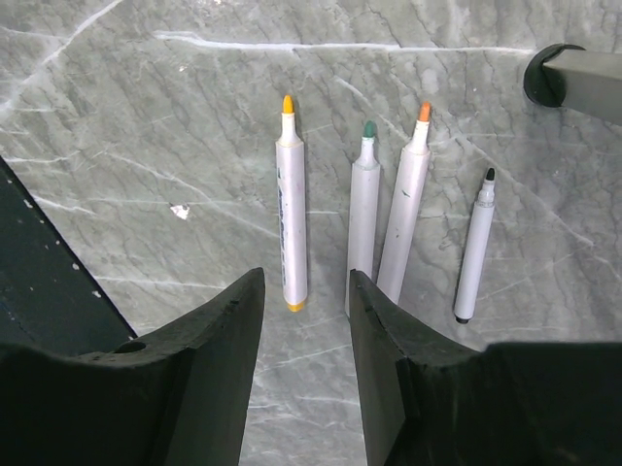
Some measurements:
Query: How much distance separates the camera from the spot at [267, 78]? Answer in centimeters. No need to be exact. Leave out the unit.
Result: 16
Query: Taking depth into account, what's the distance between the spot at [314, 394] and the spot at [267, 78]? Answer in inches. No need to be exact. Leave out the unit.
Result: 8
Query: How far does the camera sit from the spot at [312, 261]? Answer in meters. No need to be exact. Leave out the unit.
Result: 0.21
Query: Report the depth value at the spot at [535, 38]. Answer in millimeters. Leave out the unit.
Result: 149
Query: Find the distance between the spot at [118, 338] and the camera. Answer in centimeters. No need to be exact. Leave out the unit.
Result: 24
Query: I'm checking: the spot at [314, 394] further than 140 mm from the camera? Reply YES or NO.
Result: YES
